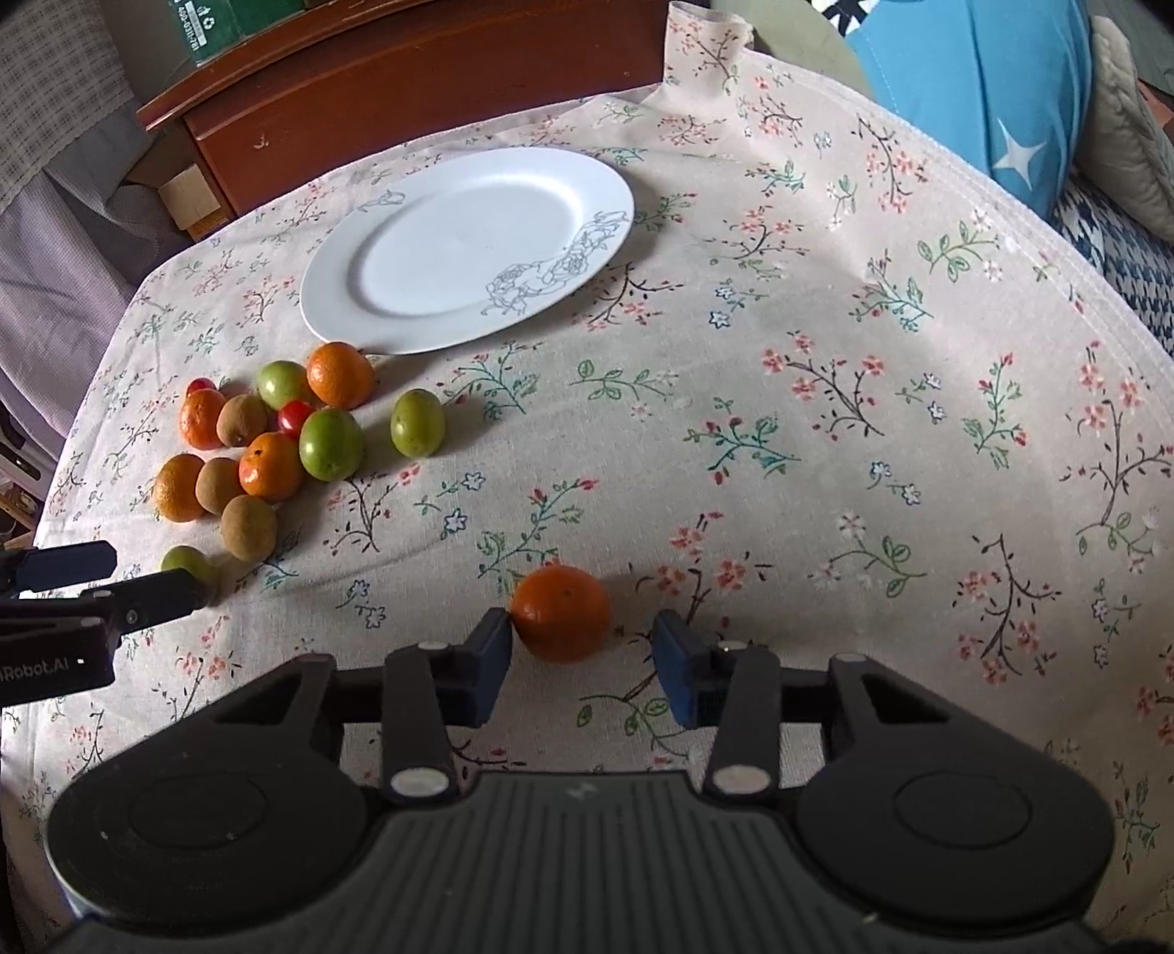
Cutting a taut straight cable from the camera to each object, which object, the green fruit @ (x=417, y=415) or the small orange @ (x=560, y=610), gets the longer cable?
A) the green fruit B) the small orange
A

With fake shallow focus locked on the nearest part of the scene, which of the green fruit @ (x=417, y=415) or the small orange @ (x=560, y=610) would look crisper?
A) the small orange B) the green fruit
A

